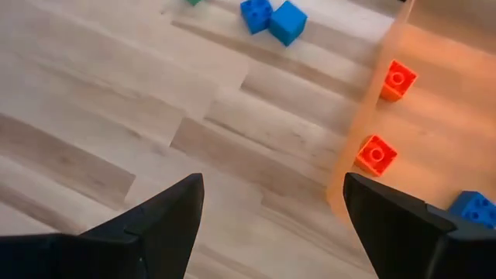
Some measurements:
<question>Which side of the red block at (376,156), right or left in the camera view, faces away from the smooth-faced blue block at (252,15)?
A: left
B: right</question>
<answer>B</answer>
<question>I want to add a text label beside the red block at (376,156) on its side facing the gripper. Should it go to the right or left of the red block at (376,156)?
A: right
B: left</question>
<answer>B</answer>
